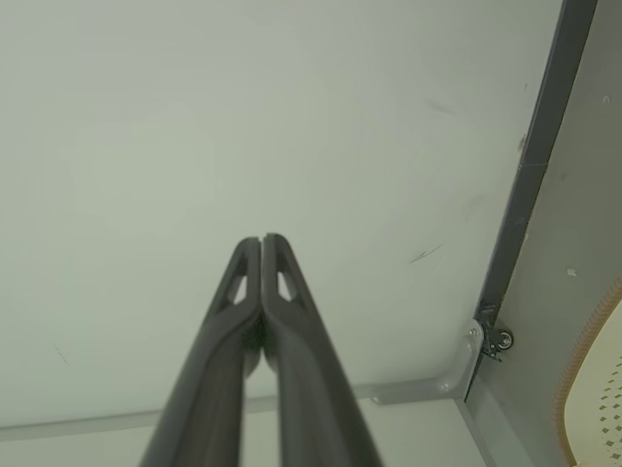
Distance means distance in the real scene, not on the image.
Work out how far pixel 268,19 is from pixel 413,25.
7 inches

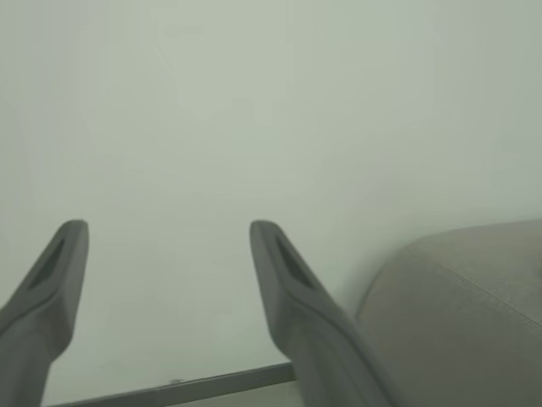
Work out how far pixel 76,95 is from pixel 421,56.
19 inches

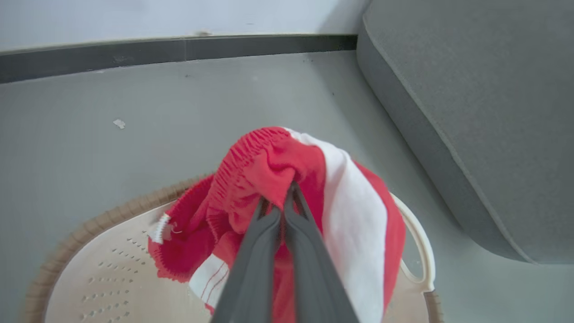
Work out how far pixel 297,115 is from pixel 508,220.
14 inches

